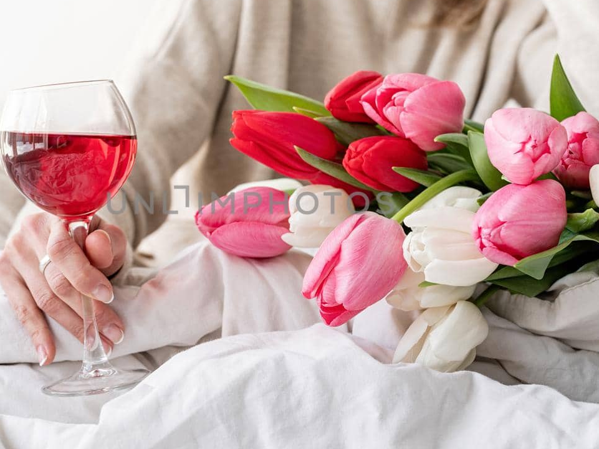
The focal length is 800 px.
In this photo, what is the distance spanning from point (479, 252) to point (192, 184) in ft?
4.06

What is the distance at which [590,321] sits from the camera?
612 mm

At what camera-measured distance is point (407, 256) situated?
55 centimetres

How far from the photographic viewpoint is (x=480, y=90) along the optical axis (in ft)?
5.68

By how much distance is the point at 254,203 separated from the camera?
2.30 ft

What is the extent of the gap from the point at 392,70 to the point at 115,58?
4.43 feet

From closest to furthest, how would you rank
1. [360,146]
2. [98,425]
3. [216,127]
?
1. [98,425]
2. [360,146]
3. [216,127]

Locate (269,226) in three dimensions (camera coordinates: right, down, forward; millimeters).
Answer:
(-26, 2, 696)

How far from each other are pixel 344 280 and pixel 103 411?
18cm

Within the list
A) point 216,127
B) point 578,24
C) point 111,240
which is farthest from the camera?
point 216,127

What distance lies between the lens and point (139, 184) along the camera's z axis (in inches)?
51.1

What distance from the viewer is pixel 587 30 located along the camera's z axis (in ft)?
4.29

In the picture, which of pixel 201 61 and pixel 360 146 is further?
pixel 201 61

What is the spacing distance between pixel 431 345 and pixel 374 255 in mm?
99

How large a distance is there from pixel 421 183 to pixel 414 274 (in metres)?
0.08

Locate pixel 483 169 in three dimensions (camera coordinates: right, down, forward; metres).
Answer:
(0.14, -0.04, 0.61)

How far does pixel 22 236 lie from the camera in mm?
784

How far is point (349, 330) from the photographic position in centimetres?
74

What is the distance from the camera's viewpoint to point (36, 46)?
2.84 meters

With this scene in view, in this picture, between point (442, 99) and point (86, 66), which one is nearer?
point (442, 99)

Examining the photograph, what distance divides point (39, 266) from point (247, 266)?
195mm

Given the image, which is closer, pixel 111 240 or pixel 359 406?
pixel 359 406

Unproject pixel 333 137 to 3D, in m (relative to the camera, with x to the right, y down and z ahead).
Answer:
(0.03, -0.07, 0.67)
